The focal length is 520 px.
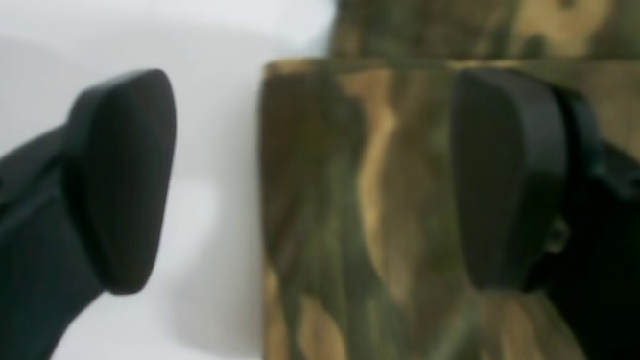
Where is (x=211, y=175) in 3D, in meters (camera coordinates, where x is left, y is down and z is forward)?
(0.030, -0.002, 0.145)

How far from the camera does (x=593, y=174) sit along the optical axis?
0.076 m

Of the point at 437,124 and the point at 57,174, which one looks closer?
the point at 57,174

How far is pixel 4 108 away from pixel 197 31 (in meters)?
0.056

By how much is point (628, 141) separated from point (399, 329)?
0.272ft

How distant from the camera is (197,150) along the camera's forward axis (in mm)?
143

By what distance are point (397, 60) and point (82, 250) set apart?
9.0cm

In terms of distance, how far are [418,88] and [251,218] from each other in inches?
2.32

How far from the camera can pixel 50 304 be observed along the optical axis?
8.1 cm

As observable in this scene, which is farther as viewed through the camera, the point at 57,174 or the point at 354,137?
the point at 354,137

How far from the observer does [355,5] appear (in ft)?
0.447

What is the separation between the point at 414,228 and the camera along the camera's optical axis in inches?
5.78

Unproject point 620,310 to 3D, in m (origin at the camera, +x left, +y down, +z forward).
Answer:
(-0.042, 0.018, 0.074)

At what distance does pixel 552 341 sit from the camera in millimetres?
154

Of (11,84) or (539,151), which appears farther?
(11,84)

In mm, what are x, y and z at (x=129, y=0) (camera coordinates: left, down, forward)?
(50, -47, 134)

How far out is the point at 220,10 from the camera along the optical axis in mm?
136

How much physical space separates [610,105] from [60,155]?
0.445ft

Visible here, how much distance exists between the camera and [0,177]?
0.078 meters

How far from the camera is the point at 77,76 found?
13.8 centimetres

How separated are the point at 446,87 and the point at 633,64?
0.054 metres
